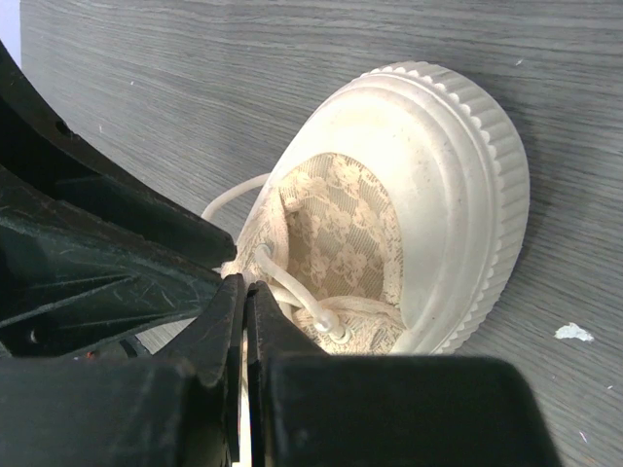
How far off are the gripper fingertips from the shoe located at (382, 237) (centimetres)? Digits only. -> 5.1
